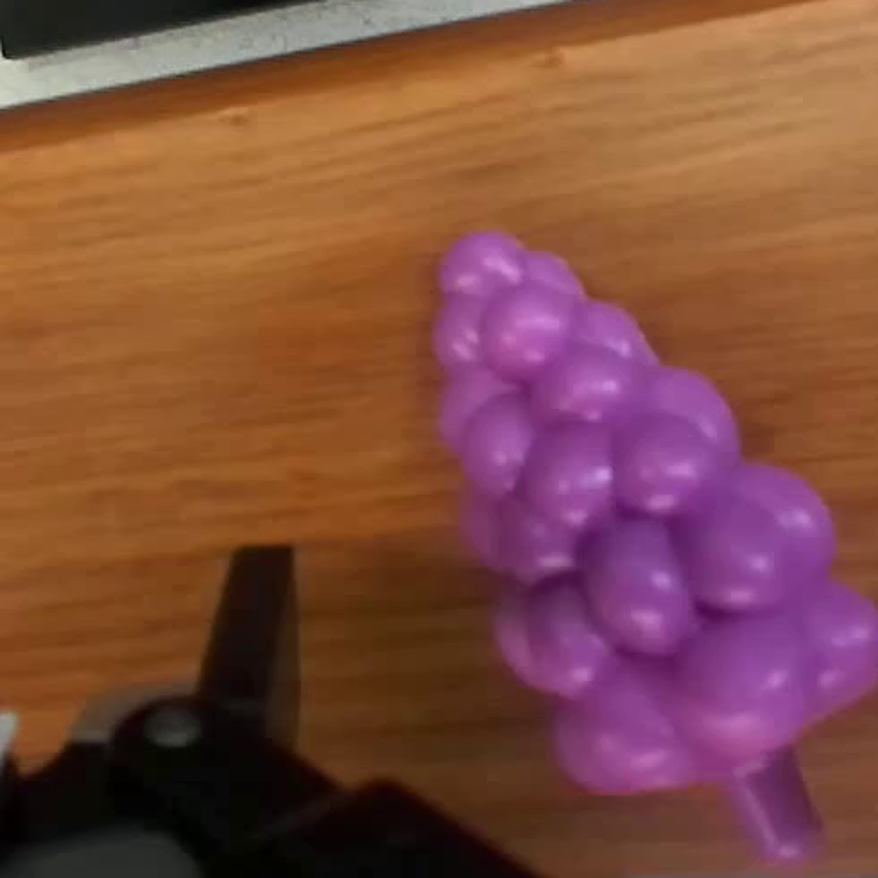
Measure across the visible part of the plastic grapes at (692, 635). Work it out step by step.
Physical span ~ 8.6 cm
Endpoints: (476, 234), (810, 852)
Span in the image = sqrt((810 - 476)**2 + (852 - 234)**2) = 702 px
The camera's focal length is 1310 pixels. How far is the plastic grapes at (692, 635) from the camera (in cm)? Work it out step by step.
Distance = focal length * physical span / span in the image = 1310 * 8.6 / 702 = 16.0 cm
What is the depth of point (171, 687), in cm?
13.1
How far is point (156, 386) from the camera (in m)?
0.181
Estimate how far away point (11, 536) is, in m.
0.187
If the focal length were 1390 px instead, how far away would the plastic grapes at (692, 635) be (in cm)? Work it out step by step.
Distance = focal length * physical span / span in the image = 1390 * 8.6 / 702 = 17.0 cm
